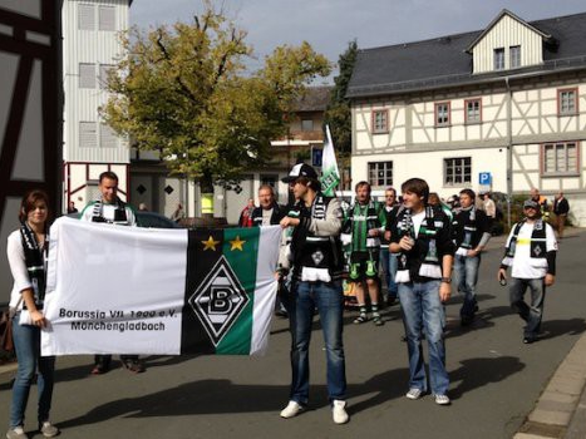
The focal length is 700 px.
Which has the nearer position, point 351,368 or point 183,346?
point 183,346

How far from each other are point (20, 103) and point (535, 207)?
24.3ft

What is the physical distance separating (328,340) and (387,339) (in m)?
3.74

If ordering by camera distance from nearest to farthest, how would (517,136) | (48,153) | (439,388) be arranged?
(439,388), (48,153), (517,136)

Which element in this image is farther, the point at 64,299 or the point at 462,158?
the point at 462,158

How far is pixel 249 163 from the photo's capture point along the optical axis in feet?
106

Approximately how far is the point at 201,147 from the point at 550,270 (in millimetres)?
23048

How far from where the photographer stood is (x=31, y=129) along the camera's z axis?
10474mm

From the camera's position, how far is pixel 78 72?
41.7 metres

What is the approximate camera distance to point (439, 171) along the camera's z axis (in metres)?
40.9

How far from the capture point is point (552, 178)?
37.7 metres

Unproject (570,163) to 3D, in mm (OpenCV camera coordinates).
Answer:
(14403, -2905, 37348)

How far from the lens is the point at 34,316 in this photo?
16.6 ft

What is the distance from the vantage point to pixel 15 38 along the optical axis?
33.6 feet

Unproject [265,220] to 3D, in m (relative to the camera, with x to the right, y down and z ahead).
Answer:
(-0.39, 0.01, 9.95)

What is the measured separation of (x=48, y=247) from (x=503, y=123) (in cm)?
3683

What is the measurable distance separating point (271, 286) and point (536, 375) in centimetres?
326

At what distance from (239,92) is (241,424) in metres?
26.0

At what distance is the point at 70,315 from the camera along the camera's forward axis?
5.32 m

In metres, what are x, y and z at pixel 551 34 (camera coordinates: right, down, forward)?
(14.02, -10.06, 38.96)

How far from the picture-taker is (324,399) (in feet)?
20.9

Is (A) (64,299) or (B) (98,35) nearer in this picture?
(A) (64,299)

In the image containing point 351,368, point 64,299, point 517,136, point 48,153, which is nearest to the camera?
point 64,299
